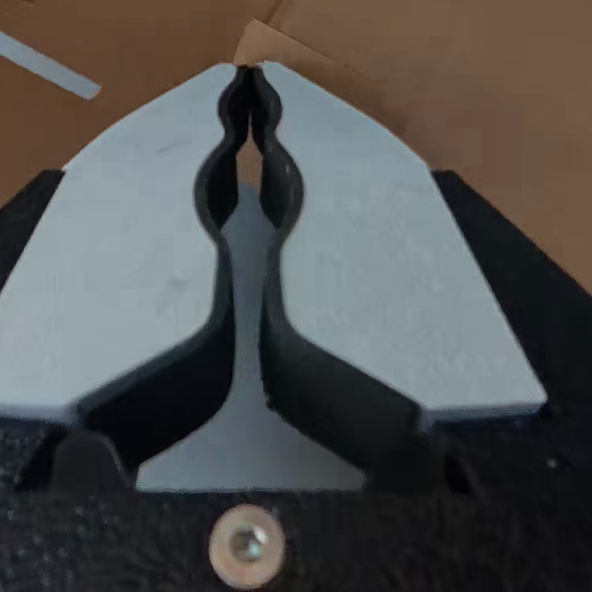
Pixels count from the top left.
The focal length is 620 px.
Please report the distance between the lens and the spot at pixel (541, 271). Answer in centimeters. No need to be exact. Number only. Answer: 8
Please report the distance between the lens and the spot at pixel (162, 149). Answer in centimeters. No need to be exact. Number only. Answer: 9
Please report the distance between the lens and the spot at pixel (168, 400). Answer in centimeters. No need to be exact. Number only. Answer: 7
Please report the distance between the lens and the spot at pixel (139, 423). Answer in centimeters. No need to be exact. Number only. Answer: 7
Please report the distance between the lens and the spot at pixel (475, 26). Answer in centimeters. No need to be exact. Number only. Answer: 14
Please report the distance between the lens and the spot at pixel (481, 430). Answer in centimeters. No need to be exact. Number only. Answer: 7
